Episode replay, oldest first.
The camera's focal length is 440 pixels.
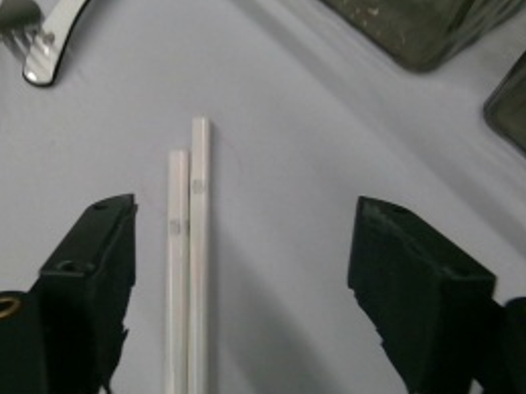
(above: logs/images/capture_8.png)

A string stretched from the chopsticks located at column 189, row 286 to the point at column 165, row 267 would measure 11 mm.
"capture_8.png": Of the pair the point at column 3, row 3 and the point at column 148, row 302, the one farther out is the point at column 3, row 3.
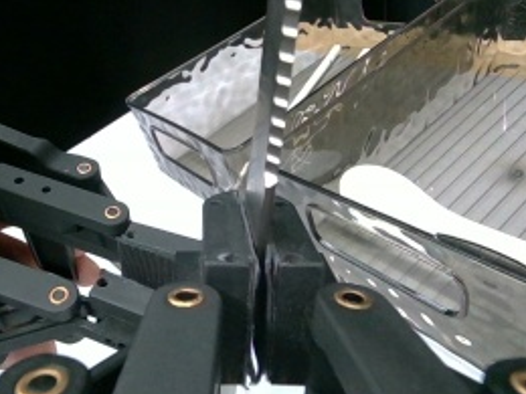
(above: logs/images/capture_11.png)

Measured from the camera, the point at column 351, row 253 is 261 mm away.
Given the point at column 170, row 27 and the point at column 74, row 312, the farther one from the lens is the point at column 170, row 27.
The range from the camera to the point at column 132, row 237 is 139 mm.
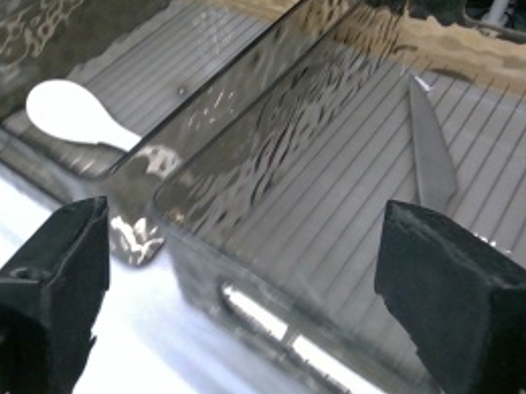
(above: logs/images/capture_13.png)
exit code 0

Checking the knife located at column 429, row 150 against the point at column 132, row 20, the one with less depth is the knife located at column 429, row 150.
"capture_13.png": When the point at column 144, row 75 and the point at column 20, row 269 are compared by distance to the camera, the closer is the point at column 20, row 269.
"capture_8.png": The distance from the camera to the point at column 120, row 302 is 84 mm.
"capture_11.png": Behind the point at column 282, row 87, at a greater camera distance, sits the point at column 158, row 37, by 950 mm.
